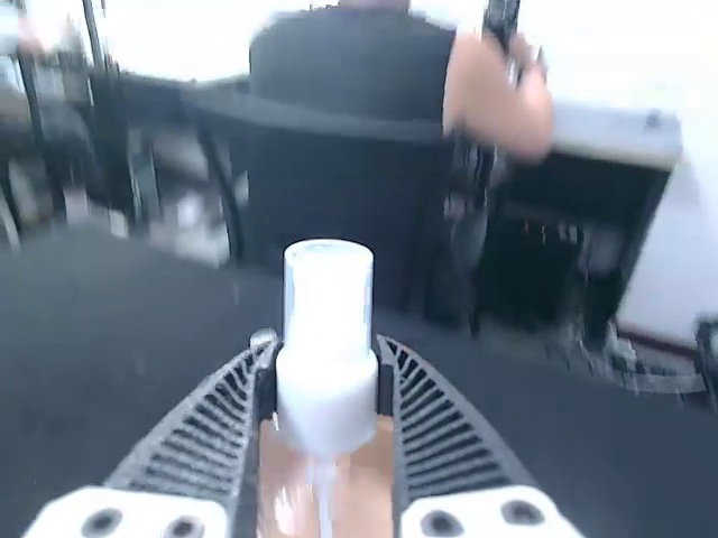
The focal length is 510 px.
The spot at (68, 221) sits 758 millimetres from the camera.
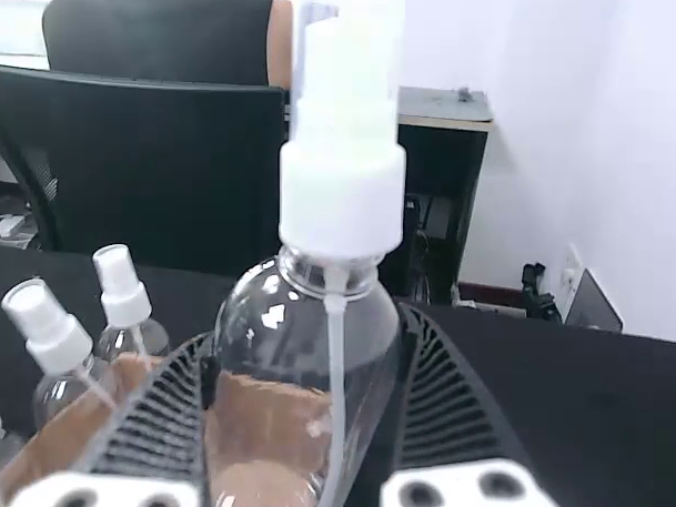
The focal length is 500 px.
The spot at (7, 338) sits 406 millimetres from the camera.
